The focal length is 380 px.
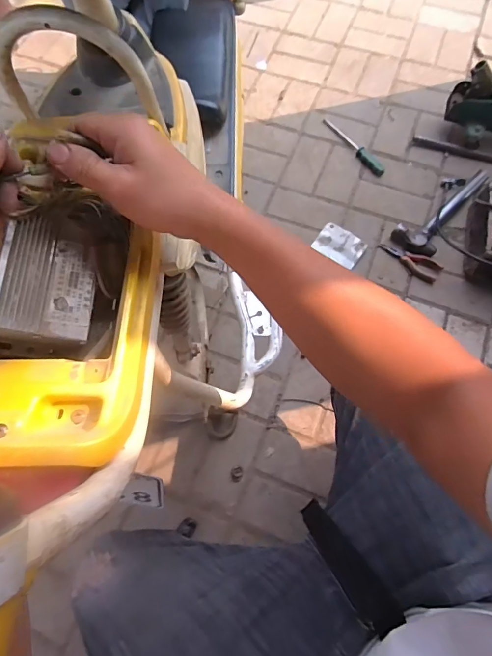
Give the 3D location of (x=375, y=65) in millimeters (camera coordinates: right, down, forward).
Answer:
(387, -783, 1133)

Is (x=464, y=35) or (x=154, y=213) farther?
(x=464, y=35)

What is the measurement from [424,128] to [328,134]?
272mm

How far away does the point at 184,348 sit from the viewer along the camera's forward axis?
0.52m

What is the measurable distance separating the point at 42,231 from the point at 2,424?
15.4cm

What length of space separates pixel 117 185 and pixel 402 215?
2.871 ft

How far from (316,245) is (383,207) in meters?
0.21

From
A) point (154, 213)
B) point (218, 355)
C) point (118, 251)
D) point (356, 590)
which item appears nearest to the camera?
point (154, 213)

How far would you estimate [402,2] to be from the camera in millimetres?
1223

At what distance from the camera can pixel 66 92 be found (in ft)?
1.38

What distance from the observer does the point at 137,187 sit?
0.25 metres

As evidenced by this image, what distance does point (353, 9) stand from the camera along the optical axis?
3.926ft

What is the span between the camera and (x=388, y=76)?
3.688 feet

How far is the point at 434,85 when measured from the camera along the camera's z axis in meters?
1.09

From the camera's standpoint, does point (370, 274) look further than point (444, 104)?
No

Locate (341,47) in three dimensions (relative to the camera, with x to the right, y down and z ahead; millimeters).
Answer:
(295, -865, 1173)

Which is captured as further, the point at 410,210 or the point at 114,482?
the point at 410,210

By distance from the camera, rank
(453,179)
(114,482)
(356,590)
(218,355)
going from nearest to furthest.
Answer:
(114,482) < (356,590) < (218,355) < (453,179)

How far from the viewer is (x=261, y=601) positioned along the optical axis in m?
0.42

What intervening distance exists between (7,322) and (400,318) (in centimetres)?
28.8

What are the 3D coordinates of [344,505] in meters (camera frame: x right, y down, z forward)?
(0.123, 0.222, 0.476)

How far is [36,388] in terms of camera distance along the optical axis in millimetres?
264

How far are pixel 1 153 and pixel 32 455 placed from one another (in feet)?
0.61
